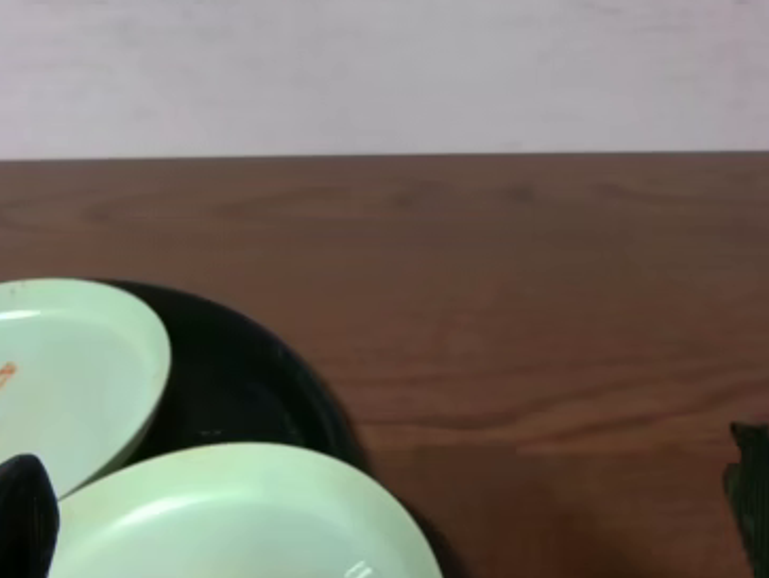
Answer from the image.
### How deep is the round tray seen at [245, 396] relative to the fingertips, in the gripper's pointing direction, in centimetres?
21.4 centimetres more.

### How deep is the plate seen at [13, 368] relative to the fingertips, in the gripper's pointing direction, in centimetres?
23.2 centimetres more.

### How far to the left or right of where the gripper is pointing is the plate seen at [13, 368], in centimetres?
About 19.3 centimetres left, I think.

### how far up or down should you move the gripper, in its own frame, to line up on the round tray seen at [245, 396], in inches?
You'd move 5.6 inches down.

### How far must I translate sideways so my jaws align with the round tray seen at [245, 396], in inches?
It's 2.6 inches left.

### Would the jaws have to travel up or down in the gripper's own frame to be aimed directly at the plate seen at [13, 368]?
Move the gripper down.

